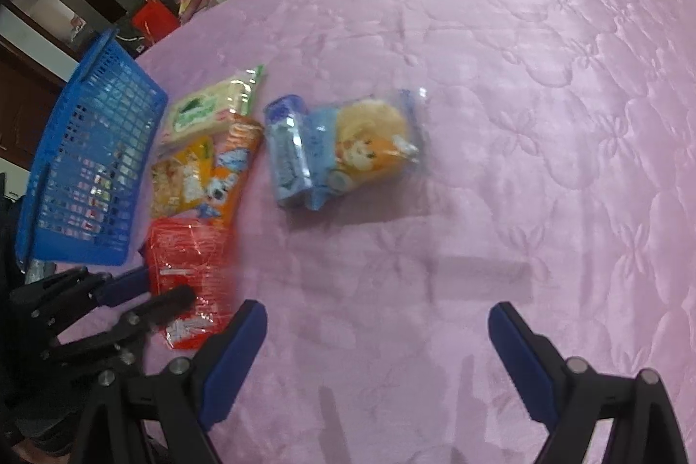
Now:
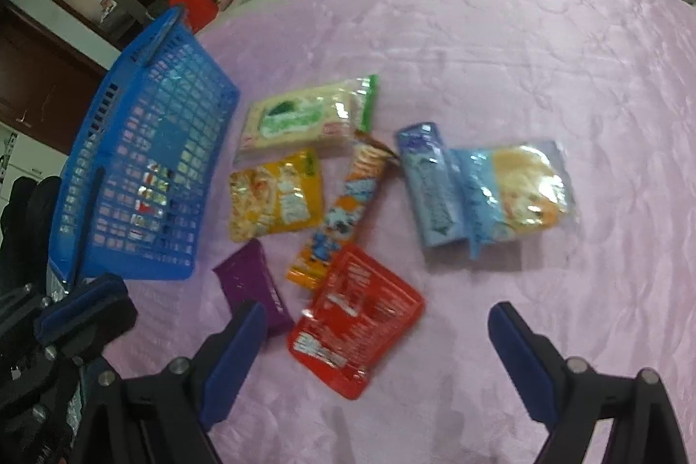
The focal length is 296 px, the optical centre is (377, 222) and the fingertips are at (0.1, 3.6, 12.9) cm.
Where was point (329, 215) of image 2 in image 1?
[209, 186]
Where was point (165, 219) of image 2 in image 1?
[110, 213]
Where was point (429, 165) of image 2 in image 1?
[284, 130]
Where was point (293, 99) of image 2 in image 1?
[199, 96]
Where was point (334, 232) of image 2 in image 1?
[213, 199]
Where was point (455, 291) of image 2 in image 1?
[312, 245]
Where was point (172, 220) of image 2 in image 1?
[115, 213]
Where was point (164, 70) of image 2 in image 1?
[99, 83]
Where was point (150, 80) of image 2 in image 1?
[86, 92]
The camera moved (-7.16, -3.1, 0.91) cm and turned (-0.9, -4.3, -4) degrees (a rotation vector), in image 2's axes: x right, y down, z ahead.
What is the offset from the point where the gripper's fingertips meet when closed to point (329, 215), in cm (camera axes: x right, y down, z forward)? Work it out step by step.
Same point in image 1: (209, 186)
Lens distortion: too large to triangulate
Depth by eye ≈ 18.1 cm
Right of the camera = (x - centre x) · depth / focal length = (329 - 377) · 18.1 / 296 = -2.9 cm
Down from the camera = (y - centre y) · depth / focal length = (215 - 222) · 18.1 / 296 = -0.4 cm
Offset = (right, down, depth) - fingertips = (-2.9, -0.4, 18.1) - (0.1, 3.6, 12.9) = (-3.0, -4.0, 5.2) cm
Between the fingers? no
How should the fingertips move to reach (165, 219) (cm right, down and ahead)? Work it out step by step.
Same point in image 1: (110, 213)
Lens distortion: too large to triangulate
Depth by eye ≈ 19.8 cm
Right of the camera ≈ -17.5 cm
Down from the camera ≈ -0.3 cm
Offset = (right, down, depth) - fingertips = (-17.5, -0.3, 19.8) - (0.1, 3.6, 12.9) = (-17.6, -3.9, 6.9) cm
Between the fingers? no
